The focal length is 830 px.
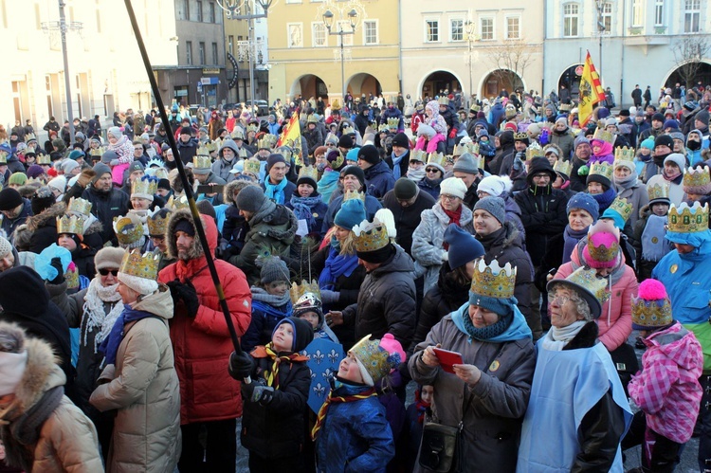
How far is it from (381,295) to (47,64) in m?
31.1

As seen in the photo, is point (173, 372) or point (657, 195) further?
point (657, 195)

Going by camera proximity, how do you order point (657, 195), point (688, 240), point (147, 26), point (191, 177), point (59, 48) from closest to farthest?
point (688, 240) → point (657, 195) → point (191, 177) → point (59, 48) → point (147, 26)

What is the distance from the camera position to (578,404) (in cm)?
365

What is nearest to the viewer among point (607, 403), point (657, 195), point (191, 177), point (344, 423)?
point (607, 403)

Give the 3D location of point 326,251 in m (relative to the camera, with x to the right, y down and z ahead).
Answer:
(-0.23, 0.12, 6.68)

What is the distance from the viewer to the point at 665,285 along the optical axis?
19.2 feet

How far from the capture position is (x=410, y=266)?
5.29 m

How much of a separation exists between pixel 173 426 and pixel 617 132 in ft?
41.5

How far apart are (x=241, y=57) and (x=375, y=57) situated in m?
10.1

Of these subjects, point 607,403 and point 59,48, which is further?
point 59,48

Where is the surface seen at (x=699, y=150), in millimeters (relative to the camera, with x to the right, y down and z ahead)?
(4924, -1236, 11922)

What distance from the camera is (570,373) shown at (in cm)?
371

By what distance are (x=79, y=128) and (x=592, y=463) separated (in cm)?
2434

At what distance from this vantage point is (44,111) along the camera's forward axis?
32.8 m

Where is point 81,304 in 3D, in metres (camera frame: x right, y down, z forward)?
(-1.80, 0.45, 5.47)

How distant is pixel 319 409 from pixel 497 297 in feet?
4.44

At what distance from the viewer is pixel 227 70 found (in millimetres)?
58438

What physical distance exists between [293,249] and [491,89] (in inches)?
1932

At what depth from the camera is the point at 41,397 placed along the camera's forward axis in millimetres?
3305

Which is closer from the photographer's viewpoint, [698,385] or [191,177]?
[698,385]

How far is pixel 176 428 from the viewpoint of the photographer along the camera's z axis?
4.59m

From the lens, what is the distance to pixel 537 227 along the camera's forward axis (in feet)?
26.7
